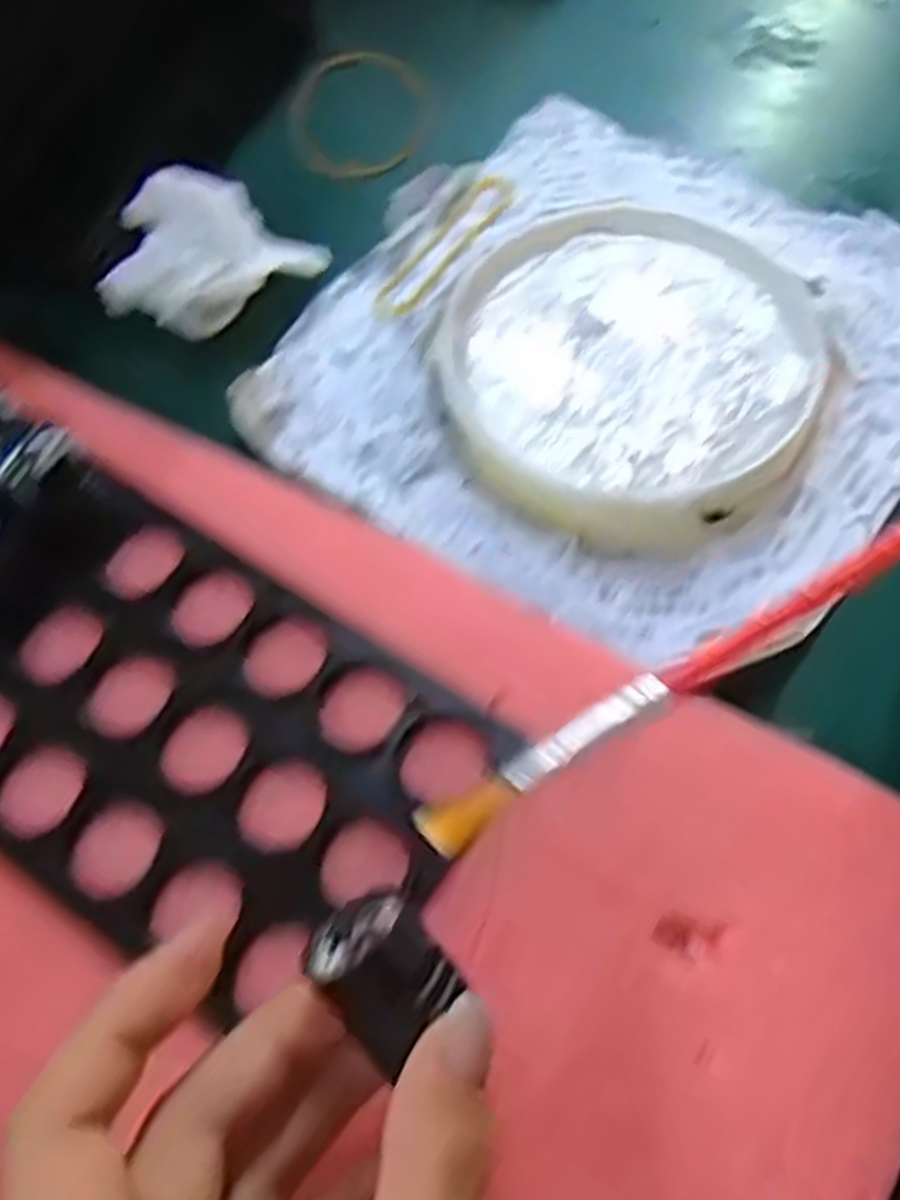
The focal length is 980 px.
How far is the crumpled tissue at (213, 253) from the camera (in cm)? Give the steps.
Edges: (123, 207), (325, 270)
Real size ≈ 7.0 cm
Apparent size = √((325 - 123)² + (270 - 207)²) = 212 px
Distance from the camera = focal length × real size / apparent size = 980 × 7.0 / 212 = 32.4 cm
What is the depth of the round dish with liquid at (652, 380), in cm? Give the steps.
Edges: (431, 378), (832, 378)
Real size ≈ 13.0 cm
Apparent size = 832 - 431 = 401 px
Distance from the camera = focal length × real size / apparent size = 980 × 13.0 / 401 = 31.8 cm
